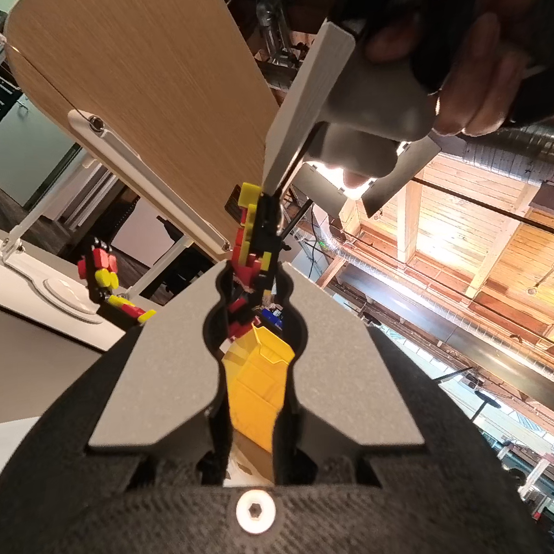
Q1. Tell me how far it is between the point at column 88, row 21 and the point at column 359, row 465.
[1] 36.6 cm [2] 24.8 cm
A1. [1] 36.6 cm

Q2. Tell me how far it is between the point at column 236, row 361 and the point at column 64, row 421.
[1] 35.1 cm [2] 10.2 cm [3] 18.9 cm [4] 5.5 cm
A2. [1] 35.1 cm

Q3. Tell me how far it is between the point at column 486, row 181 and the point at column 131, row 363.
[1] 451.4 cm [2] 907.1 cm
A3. [1] 451.4 cm

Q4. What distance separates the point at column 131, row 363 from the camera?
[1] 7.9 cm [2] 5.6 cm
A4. [1] 7.9 cm

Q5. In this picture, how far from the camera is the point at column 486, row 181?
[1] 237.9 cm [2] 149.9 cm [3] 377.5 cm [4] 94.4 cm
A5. [3] 377.5 cm

